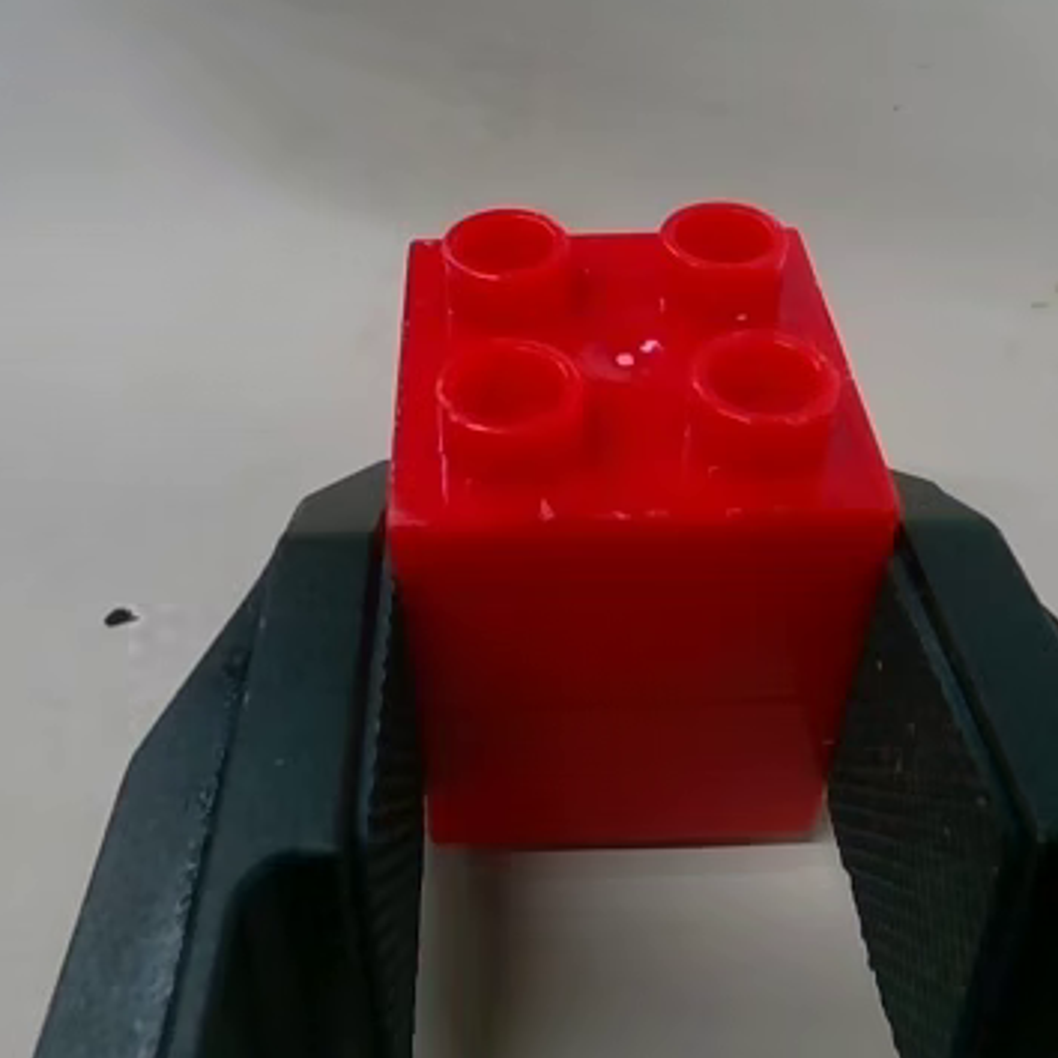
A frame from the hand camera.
Depth to the red cube, please. I need it in inches. Answer: 2.7 inches
Guess the length of the red cube. I need it in inches. Answer: 1.8 inches
Width of the red cube please. I need it in inches. Answer: 1.2 inches
